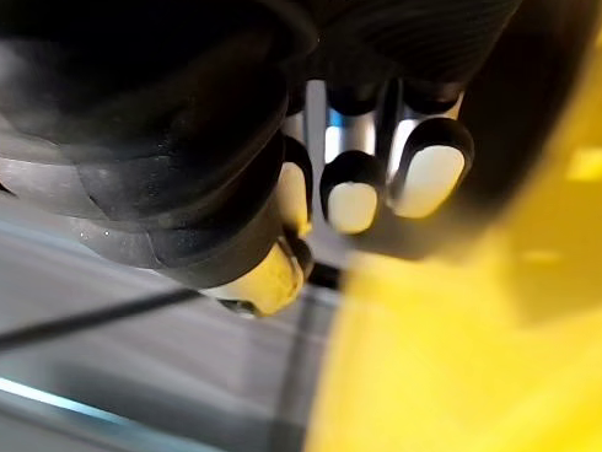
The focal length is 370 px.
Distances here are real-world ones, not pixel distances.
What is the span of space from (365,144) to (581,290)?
0.340ft

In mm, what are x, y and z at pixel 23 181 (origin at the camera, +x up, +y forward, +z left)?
(8, 65, 50)

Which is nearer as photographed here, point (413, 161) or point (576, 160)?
point (413, 161)

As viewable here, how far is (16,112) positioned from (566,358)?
0.18m

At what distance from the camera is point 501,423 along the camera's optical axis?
0.15 meters

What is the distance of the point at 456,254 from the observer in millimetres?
195

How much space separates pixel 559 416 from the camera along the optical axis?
12.8 cm

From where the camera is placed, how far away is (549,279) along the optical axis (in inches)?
6.11

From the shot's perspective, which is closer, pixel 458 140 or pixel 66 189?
pixel 66 189

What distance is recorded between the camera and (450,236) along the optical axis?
0.20 m

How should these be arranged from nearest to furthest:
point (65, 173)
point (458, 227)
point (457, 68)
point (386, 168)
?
point (65, 173)
point (457, 68)
point (386, 168)
point (458, 227)

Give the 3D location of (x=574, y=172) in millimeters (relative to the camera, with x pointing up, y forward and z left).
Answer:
(23, 160, -117)

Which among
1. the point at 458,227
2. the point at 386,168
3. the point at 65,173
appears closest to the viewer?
the point at 65,173

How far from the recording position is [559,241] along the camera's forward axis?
0.16 m

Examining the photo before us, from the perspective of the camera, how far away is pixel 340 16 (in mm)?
70

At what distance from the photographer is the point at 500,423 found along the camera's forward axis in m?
0.15

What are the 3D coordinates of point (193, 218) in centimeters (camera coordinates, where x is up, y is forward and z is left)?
(0.2, 7.6, 2.2)

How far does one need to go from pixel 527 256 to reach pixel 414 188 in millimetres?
84

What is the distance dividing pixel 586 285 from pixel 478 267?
0.151 ft

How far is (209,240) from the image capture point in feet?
0.26

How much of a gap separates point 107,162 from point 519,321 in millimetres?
168

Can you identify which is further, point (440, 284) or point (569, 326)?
point (440, 284)

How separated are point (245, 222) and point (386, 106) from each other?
0.213ft
